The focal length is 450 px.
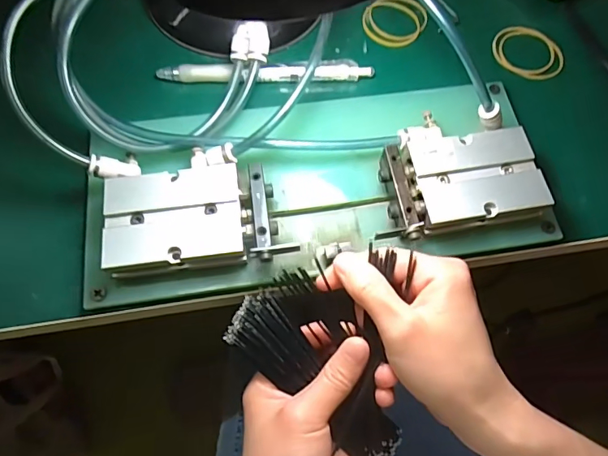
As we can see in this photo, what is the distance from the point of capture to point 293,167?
0.282 meters

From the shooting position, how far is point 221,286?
259mm

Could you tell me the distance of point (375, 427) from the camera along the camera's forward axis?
240mm

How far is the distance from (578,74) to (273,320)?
0.283 meters

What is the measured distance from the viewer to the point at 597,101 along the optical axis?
1.024 feet

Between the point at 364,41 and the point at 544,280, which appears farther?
the point at 544,280

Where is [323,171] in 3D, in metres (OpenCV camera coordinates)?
(0.013, -0.036, 0.285)

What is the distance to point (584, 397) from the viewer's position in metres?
0.805

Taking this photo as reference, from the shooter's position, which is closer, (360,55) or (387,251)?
(387,251)

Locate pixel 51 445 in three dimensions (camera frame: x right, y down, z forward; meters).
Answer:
(-0.431, 0.371, 0.787)

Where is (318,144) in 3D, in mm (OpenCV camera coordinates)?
(9, -53, 286)

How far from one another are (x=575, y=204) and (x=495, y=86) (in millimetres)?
97

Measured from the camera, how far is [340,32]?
1.122 feet

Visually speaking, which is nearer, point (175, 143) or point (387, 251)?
point (387, 251)

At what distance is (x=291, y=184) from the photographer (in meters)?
0.279

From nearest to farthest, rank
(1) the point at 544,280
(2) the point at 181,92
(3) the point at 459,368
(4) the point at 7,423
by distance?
(3) the point at 459,368, (2) the point at 181,92, (4) the point at 7,423, (1) the point at 544,280

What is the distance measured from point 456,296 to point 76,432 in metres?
0.884

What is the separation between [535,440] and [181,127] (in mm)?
256

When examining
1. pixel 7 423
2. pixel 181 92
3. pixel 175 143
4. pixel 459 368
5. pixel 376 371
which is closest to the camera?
pixel 459 368

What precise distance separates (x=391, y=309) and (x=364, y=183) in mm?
93

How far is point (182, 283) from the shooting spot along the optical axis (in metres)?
0.260

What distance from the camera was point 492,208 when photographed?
0.253 metres

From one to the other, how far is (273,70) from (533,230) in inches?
7.89
